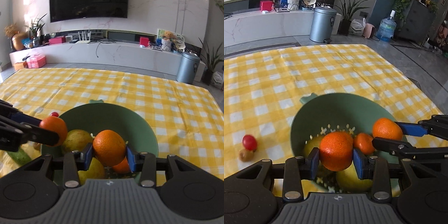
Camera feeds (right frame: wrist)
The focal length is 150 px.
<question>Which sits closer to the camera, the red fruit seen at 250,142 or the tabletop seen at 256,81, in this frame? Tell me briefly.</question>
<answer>Going with the red fruit.</answer>
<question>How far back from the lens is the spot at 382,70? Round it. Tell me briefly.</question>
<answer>23in from the camera.</answer>
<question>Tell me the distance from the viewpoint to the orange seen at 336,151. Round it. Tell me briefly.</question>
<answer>6in or so.</answer>
